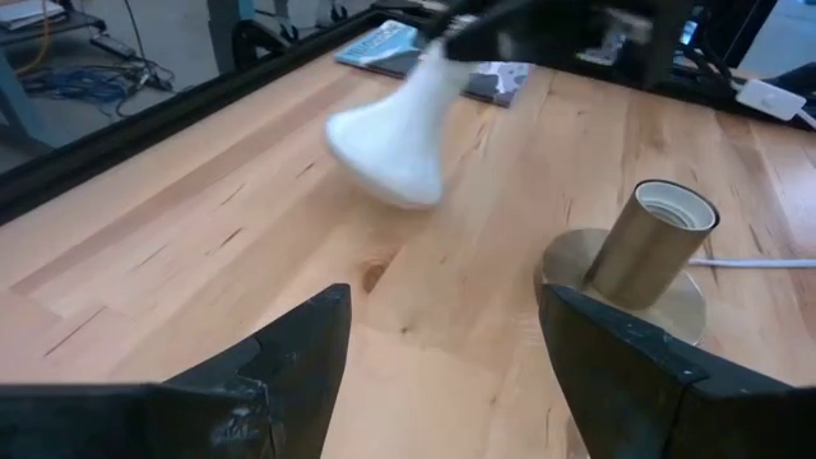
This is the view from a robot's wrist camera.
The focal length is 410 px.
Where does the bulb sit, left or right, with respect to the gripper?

left

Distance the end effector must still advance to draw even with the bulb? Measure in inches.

6.7 in

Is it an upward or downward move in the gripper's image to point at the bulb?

up

